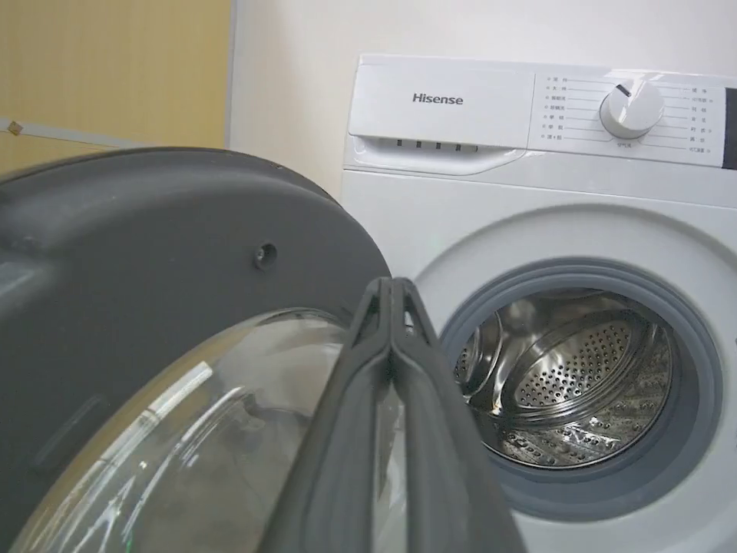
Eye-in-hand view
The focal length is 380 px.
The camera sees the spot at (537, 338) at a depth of 767 mm.
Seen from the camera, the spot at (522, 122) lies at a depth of 376 mm.
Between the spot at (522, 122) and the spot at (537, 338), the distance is 525 mm.
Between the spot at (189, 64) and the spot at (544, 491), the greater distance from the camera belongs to the spot at (189, 64).
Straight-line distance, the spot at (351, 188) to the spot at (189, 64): 683 mm.
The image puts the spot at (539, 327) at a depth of 765 mm.
